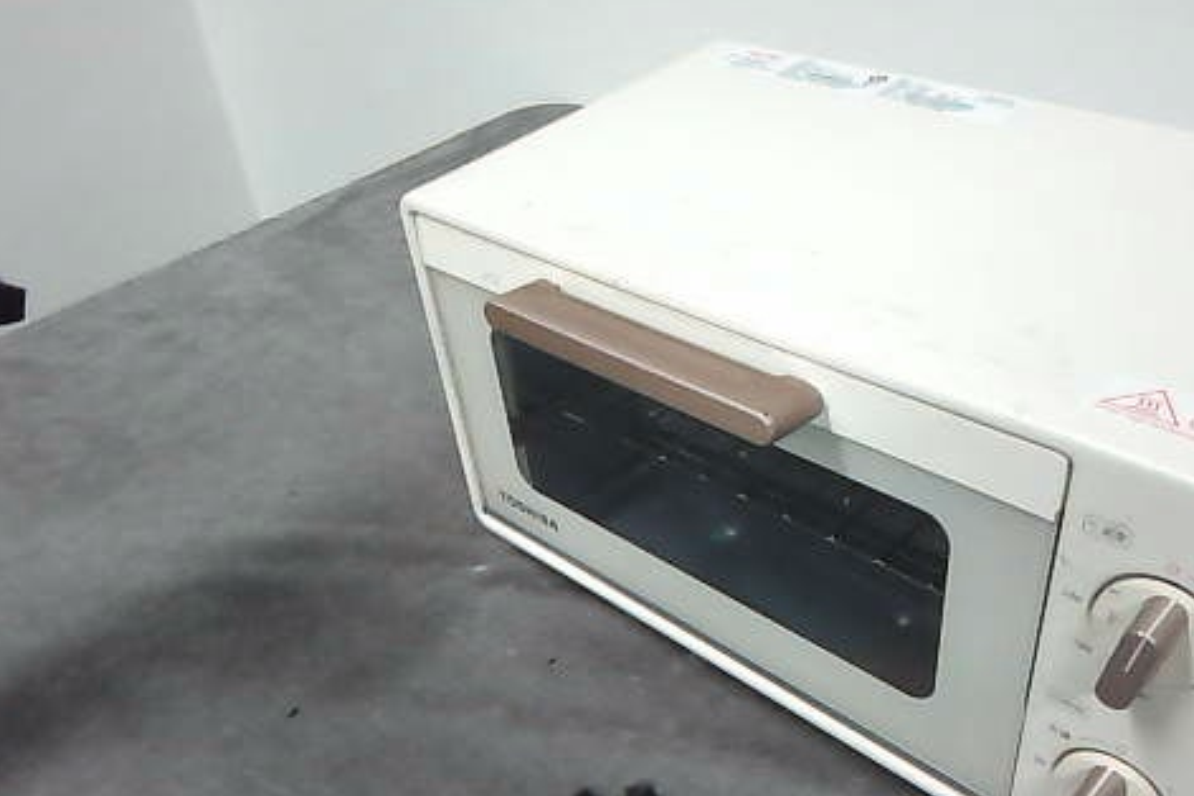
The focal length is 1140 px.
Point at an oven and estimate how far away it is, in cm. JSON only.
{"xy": [916, 429], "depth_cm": 34.3}
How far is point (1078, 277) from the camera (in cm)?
36.6
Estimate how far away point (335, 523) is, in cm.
64.0
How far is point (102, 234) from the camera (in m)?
1.528
